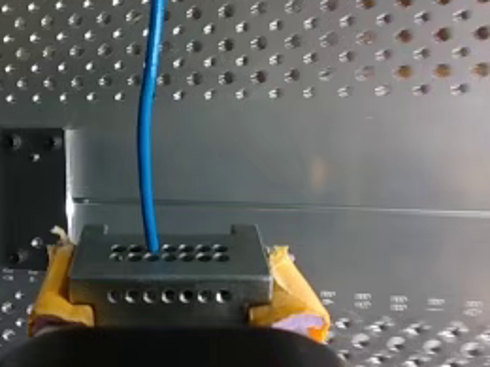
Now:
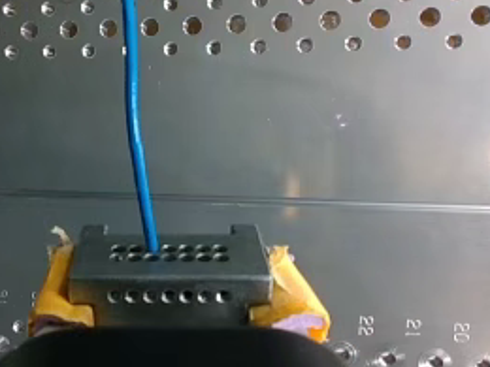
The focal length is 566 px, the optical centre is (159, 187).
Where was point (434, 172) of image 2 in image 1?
[446, 187]
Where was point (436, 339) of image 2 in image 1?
[455, 314]
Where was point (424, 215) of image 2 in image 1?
[440, 219]
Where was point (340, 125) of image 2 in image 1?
[374, 151]
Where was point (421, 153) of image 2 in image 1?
[436, 172]
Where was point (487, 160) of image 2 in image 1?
[487, 178]
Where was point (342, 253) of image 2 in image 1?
[376, 248]
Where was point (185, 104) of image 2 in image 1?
[254, 135]
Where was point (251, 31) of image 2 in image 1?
[304, 80]
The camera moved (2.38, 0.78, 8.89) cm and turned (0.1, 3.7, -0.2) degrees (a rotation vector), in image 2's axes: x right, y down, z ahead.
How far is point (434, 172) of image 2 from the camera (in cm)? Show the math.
In image 1: (446, 187)
Lens distortion: small
Without the rotation = (446, 187) rotated by (-0.1, -3.7, 0.2) degrees = (401, 189)
Disparity in x = 401 − 434 = -33 px
Pixels from centre = 401 − 159 = 242 px
Depth = (focal length × move right − pixels from centre × move ahead) / disparity = (566 × 2.38 − 242 × 8.89) / (-33) = (1347.08 − 2151.38) / (-33) = -804.3 / (-33) = 24.4 cm
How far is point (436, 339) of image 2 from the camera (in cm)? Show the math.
In image 1: (455, 314)
Lens distortion: small
Without the rotation = (455, 314) rotated by (-0.1, -3.7, 0.2) degrees = (410, 312)
Disparity in y = 312 − 339 = -27 px
Pixels from centre = 312 − 187 = 125 px
Depth = (focal length × move down − pixels from centre × move ahead) / disparity = (566 × 0.78 − 125 × 8.89) / (-27) = (441.48 − 1111.25) / (-27) = -669.77 / (-27) = 24.8 cm
